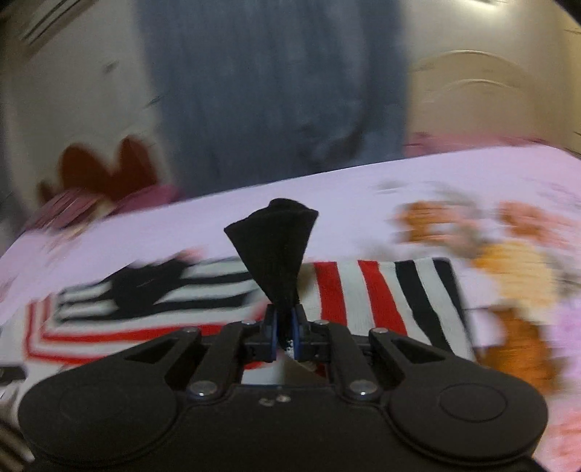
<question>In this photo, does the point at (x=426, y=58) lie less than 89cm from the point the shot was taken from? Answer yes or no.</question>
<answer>no</answer>
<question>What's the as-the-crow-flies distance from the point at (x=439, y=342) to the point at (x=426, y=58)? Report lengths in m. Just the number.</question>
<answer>1.66</answer>
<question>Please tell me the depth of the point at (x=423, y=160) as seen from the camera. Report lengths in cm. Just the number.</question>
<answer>50</answer>
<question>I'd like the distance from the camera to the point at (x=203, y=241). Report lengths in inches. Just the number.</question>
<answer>16</answer>
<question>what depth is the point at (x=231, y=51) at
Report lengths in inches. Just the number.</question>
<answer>45</answer>
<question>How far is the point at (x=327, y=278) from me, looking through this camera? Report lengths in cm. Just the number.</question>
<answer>29</answer>
